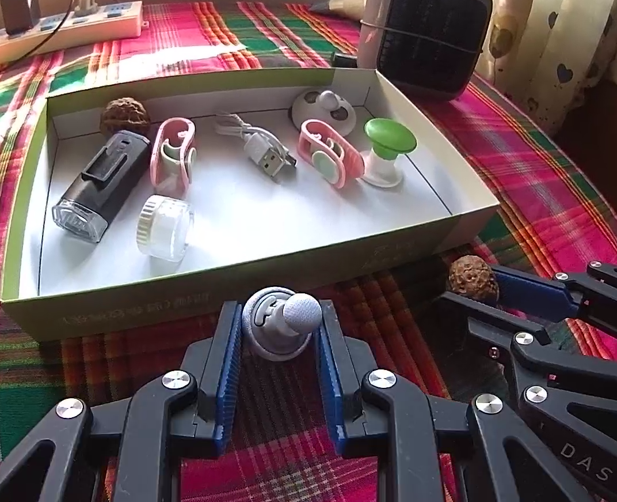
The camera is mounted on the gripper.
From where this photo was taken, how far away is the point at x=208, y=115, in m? ~0.222 m
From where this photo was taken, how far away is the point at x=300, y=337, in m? ~0.106 m
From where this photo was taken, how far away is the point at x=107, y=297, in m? ~0.108 m
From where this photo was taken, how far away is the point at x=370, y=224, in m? ~0.196 m
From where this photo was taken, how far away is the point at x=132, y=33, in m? ~0.296 m
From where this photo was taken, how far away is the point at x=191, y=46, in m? ~0.296 m
